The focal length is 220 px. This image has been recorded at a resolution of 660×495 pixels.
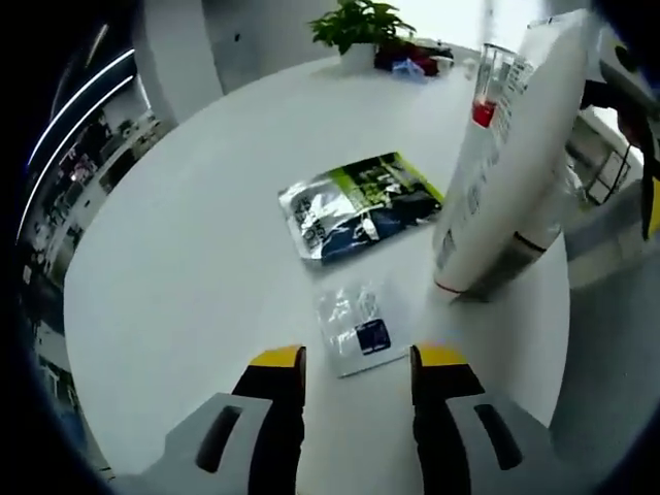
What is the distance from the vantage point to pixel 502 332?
0.139 m

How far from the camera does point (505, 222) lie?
0.069 meters

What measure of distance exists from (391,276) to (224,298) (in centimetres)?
14.8

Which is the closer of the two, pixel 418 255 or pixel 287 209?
pixel 418 255

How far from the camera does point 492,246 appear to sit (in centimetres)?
8.4

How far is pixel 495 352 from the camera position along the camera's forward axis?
0.432 ft

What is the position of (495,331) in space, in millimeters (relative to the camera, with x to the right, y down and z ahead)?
(115, 62, 140)

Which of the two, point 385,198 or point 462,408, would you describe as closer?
point 462,408

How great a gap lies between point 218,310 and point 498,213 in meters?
0.209

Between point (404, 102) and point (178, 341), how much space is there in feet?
1.810

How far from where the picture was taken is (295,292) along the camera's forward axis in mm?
171

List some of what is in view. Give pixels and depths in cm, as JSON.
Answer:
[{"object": "white round table", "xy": [186, 258], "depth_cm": 19.6}, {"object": "dark blue label", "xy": [360, 329], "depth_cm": 15.1}]

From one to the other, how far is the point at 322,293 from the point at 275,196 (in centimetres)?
13.2

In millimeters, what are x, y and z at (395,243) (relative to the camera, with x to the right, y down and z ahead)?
(38, -9, 189)

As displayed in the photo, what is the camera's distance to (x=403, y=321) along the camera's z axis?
0.153m

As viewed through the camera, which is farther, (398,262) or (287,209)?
(287,209)

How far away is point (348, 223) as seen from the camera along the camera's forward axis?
200 millimetres

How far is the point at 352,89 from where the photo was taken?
0.457m
